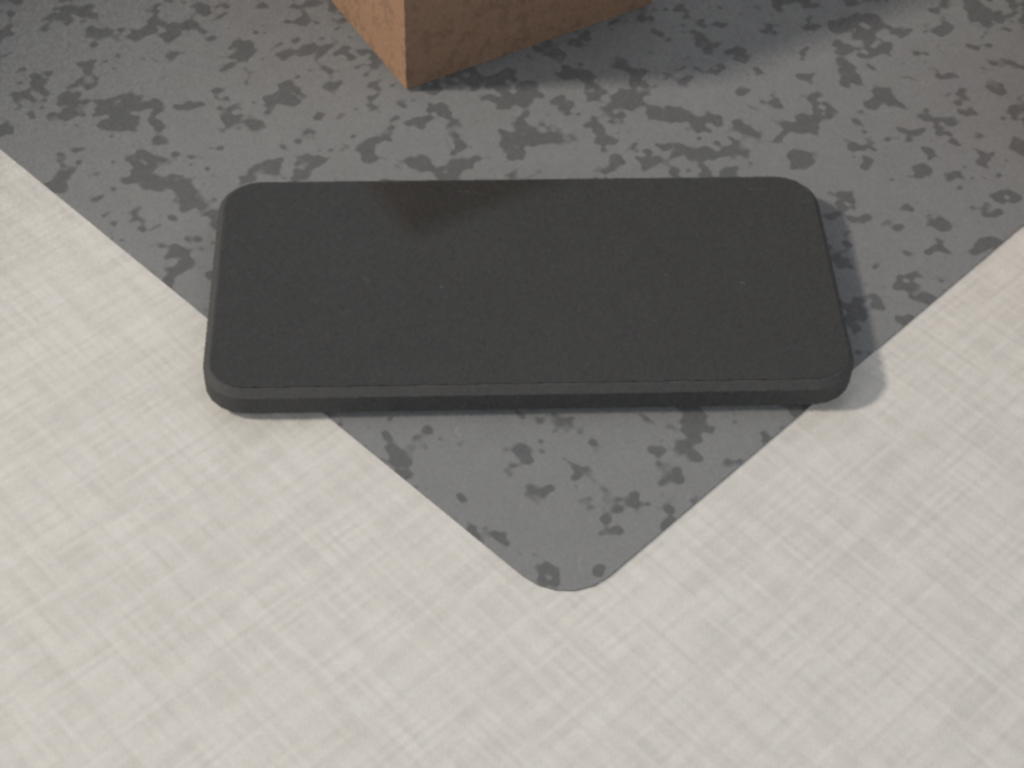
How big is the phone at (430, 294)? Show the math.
Actual span: about 14.8 cm
Edge pixels: (210, 298), (837, 288)
Span in pixels = sqrt((837 - 210)^2 + (298 - 288)^2) = 627 px
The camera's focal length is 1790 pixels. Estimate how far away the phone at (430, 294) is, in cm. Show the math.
Distance = focal length * actual span / span in pixels = 1790 * 14.8 / 627 = 42.3 cm
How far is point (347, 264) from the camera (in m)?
0.426
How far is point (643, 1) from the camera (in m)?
0.507
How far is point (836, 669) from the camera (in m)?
0.364
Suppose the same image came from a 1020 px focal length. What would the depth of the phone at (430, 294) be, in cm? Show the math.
Distance = focal length * actual span / span in pixels = 1020 * 14.8 / 627 = 24.1 cm
